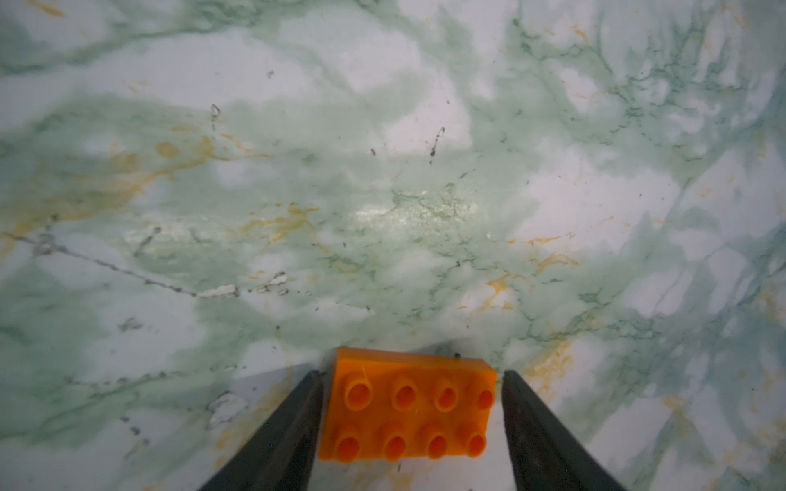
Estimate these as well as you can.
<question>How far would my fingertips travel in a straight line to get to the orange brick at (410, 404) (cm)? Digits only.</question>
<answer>0.6</answer>
